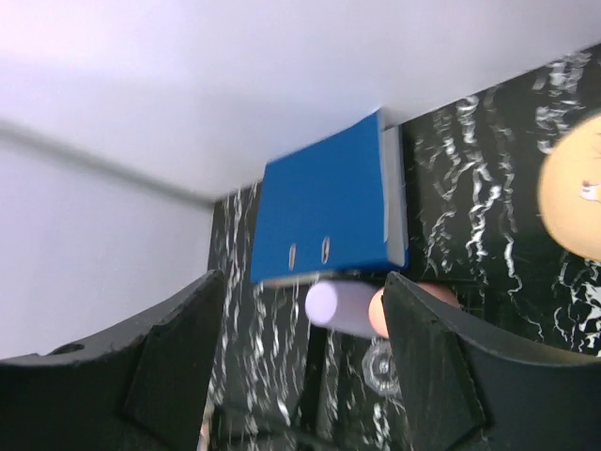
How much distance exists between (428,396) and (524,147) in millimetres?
558

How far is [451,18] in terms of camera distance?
0.48 meters

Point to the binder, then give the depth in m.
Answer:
(329, 208), 0.671 m

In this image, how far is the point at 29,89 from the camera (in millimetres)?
630

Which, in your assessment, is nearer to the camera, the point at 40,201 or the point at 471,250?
the point at 471,250

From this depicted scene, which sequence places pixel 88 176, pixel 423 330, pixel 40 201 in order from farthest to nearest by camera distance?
pixel 88 176, pixel 40 201, pixel 423 330

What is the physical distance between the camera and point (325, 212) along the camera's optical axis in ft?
2.21

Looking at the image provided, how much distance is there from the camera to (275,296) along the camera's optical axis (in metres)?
0.81

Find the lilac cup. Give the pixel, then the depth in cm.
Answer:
(343,306), 50.7 cm

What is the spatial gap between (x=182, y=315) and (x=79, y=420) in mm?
43

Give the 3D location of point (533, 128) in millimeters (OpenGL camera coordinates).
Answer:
(338, 149, -535)

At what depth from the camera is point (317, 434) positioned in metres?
0.65

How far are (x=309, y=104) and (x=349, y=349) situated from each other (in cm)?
43.9

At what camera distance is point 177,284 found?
96.7 cm

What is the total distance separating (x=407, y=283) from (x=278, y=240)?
619 mm

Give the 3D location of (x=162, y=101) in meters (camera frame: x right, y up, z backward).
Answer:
(-0.253, 0.228, -0.655)

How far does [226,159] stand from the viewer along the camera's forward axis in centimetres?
85.0

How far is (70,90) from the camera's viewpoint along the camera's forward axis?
0.63 meters

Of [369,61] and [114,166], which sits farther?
[114,166]
